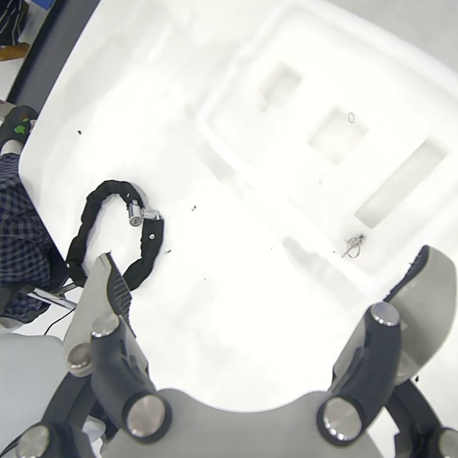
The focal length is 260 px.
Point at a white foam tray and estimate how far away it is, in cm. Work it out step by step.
Pixel: (350, 130)
Endpoints: (291, 236), (419, 50)
Span in the image = sqrt((419 - 291)^2 + (236 - 50)^2) = 226 px
True span: about 22.9 cm
Distance from the camera = focal length * true span / span in the image = 260 * 22.9 / 226 = 26.3 cm
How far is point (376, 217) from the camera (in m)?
0.257
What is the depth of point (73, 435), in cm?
7.0
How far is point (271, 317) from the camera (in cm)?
33.7
